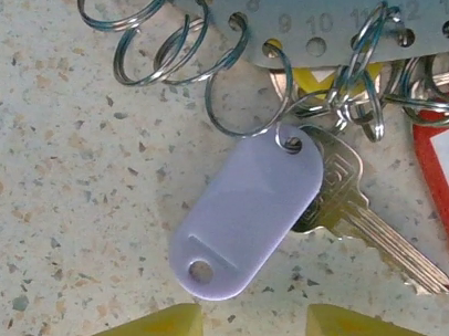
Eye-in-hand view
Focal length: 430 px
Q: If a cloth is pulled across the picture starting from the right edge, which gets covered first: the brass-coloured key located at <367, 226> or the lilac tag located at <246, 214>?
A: the brass-coloured key
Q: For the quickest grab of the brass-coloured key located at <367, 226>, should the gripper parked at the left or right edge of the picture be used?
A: right
